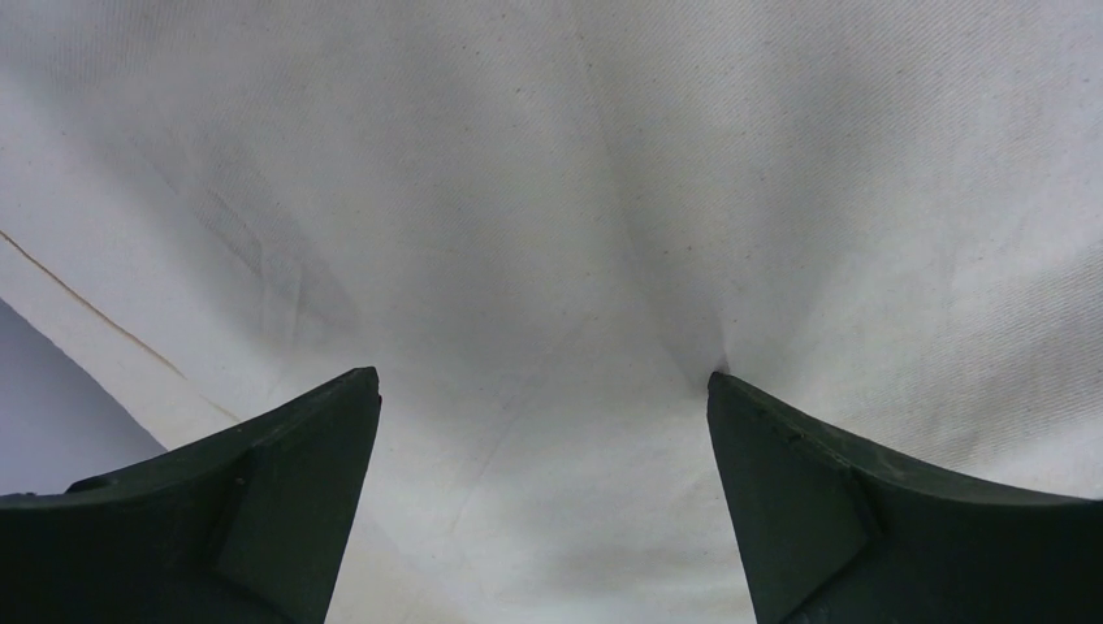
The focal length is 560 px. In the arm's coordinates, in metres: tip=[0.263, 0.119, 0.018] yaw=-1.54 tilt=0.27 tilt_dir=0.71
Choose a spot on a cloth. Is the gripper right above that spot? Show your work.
Cloth: at (541, 202)
Where the gripper would land: (545, 367)
Error right in the picture ≈ 0.000 m
Error up in the picture ≈ 0.050 m
Picture right, in the arm's axes = (cos(yaw), sin(yaw)) = (cos(-1.54), sin(-1.54)) = (0.031, -1.000)
Picture up, in the arm's axes = (-sin(yaw), cos(yaw)) = (1.000, 0.031)
Move = error right × picture right + error up × picture up = 0.000 × (0.031, -1.000) + 0.050 × (1.000, 0.031) = (0.050, 0.002) m
Target = tip + move = (0.263, 0.119) + (0.050, 0.002) = (0.313, 0.121) m
Distance to move = √(0.050² + 0.002²) = 0.050 m
Lined up (within 0.02 m)? 0.050 ≥ 0.02, so no
